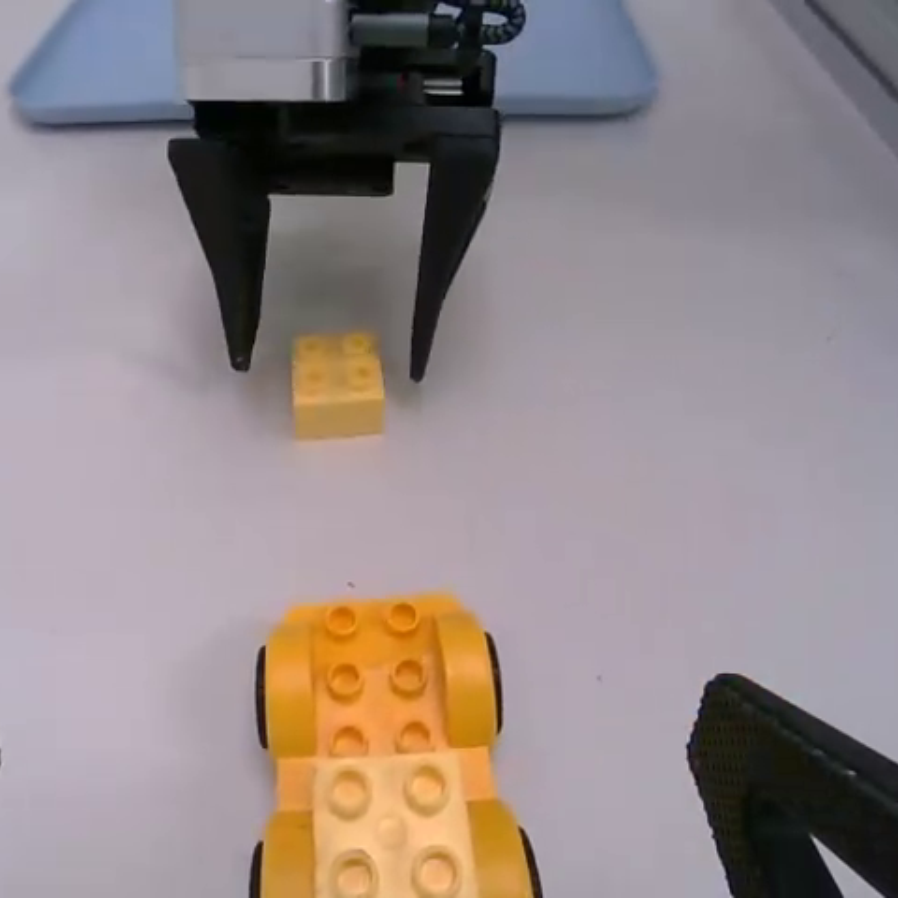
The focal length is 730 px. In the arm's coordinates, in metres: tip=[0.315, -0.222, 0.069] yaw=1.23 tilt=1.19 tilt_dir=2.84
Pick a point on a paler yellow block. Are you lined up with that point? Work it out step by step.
Paler yellow block: at (391, 827)
Where the gripper would land if lowered vertically: (379, 854)
Error right in the image ≈ 0.003 m
Error up in the image ≈ 0.004 m
Image right, in the arm's axes = (cos(yaw), sin(yaw)) = (cos(1.23), sin(1.23)) = (0.334, 0.942)
Image up, in the arm's axes = (-sin(yaw), cos(yaw)) = (-0.942, 0.334)
Move = error right * image right + error up * image up = 0.003 * (0.334, 0.942) + 0.004 * (-0.942, 0.334) = (-0.003, 0.004) m
Goal = tip + move = (0.315, -0.222) + (-0.003, 0.004) = (0.312, -0.218) m
Distance to move = sqrt((-0.003)^2 + 0.004^2) = 0.005 m
Lined up (within 0.02 m)? 0.005 < 0.02, so yes
